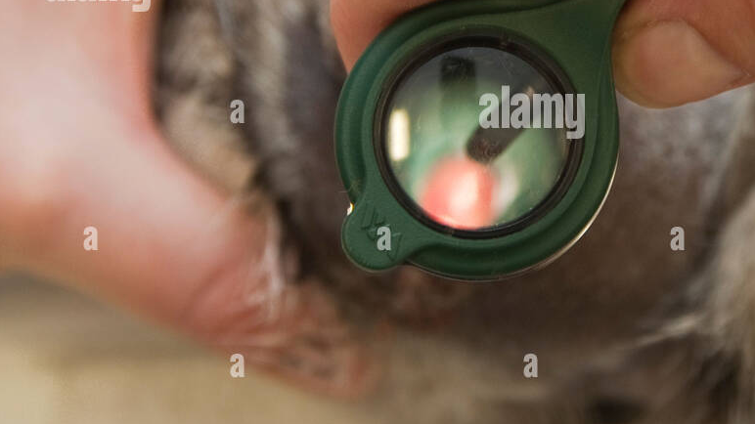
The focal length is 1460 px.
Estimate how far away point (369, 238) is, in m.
0.196
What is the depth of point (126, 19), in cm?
28.2
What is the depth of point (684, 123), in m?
0.280
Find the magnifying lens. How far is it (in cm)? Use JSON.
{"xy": [503, 106], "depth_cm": 20.8}
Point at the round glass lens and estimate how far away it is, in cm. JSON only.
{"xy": [479, 136], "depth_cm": 21.0}
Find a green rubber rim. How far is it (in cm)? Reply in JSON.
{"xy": [481, 20], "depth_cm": 20.4}
